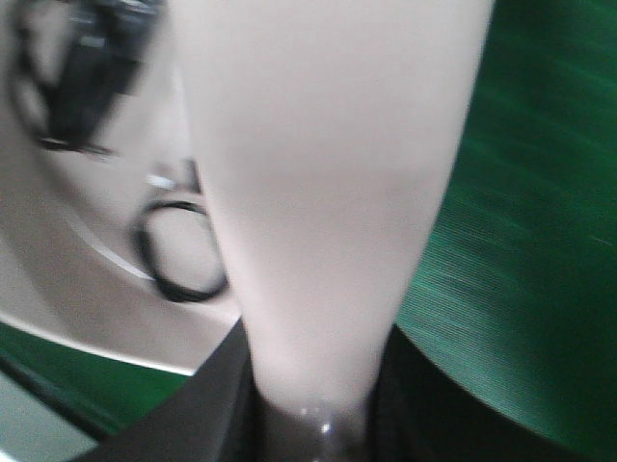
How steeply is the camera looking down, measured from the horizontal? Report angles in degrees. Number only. 71
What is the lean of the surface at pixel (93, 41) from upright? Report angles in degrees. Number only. 87
